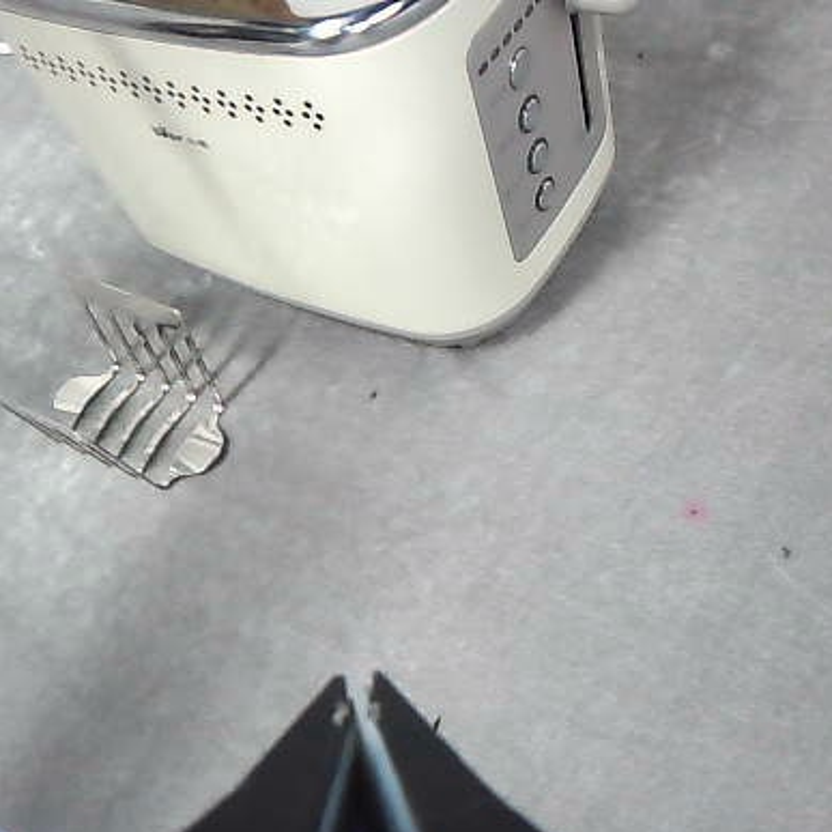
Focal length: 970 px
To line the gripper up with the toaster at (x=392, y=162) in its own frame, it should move 1.2 cm to the right and 6.3 cm up.
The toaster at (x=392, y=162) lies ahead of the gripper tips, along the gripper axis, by 27.1 cm.
